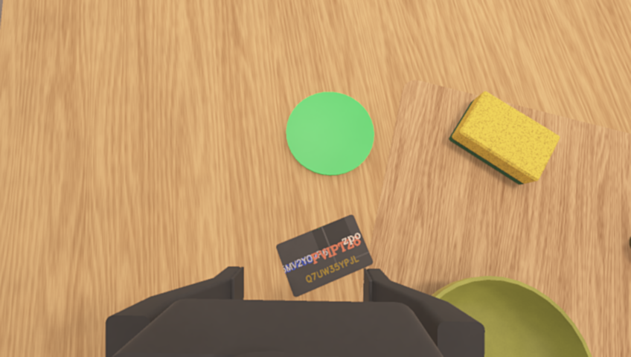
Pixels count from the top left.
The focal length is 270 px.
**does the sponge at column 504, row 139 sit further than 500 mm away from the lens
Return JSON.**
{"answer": false}

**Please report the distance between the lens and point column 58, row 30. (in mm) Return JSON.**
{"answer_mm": 311}

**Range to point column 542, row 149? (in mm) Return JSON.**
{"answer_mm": 274}

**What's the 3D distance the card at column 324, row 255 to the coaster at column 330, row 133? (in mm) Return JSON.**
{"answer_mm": 130}

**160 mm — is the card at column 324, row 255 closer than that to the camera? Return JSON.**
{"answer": false}

